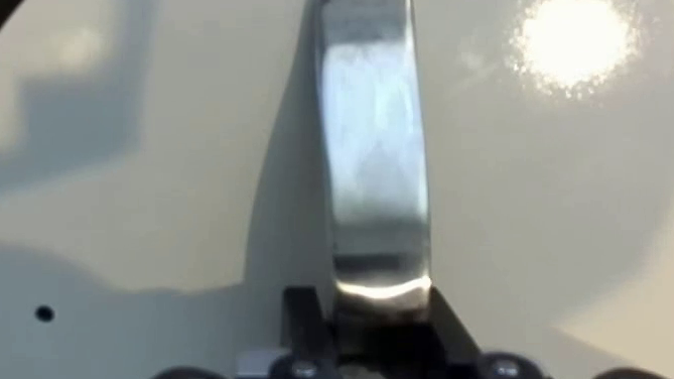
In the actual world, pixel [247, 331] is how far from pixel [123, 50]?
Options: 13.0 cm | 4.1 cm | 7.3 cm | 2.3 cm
7.3 cm

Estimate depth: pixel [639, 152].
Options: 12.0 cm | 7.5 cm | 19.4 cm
19.4 cm

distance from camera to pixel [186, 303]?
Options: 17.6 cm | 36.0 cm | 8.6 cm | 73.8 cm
17.6 cm

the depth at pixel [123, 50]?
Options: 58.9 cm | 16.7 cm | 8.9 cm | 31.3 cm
16.7 cm

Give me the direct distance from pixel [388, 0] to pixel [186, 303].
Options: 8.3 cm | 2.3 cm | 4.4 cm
8.3 cm

